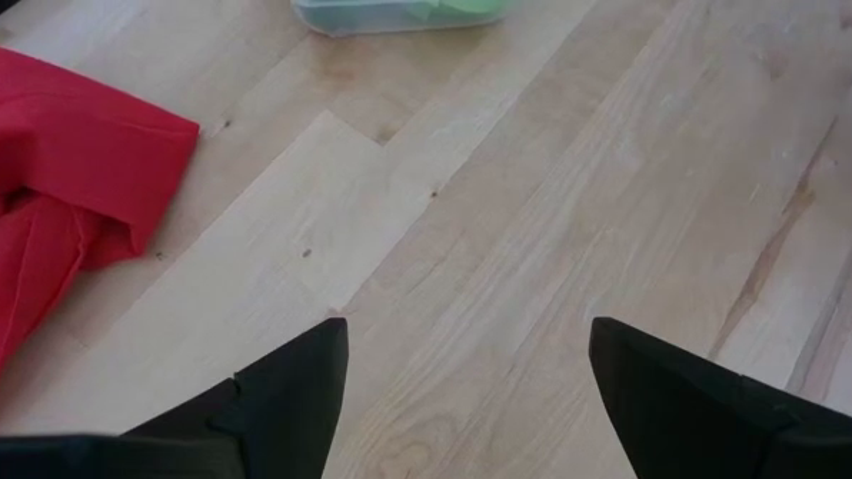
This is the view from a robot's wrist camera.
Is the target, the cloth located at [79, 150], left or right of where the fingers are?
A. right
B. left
B.
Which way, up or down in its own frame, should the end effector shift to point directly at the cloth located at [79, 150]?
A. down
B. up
B.
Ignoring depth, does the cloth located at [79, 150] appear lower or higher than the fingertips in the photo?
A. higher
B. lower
A.
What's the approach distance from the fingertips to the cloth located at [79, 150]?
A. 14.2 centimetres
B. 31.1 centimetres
A.
